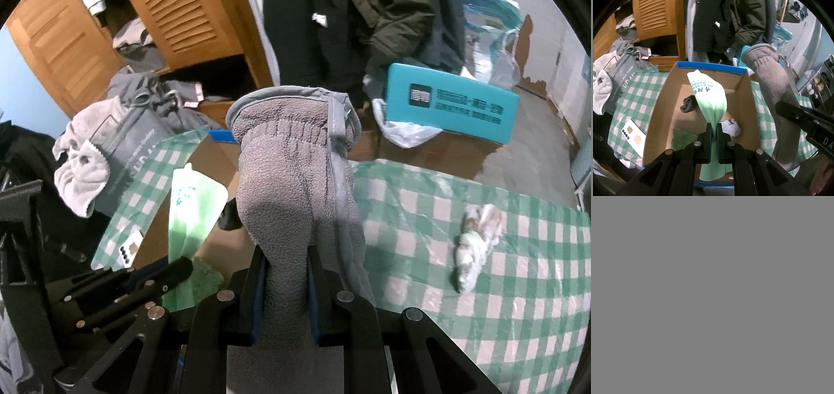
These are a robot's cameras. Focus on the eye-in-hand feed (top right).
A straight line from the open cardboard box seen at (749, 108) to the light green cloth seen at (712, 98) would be 13 cm long.
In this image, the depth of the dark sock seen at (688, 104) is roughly 27 cm.
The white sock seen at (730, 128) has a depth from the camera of 24 cm.
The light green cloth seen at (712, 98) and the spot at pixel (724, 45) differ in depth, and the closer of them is the light green cloth seen at (712, 98).
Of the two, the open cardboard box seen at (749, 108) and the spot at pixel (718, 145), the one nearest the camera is the spot at pixel (718, 145).
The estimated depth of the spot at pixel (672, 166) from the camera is 5 cm.
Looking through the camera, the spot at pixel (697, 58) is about 70 cm away.
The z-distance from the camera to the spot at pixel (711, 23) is 38 cm.
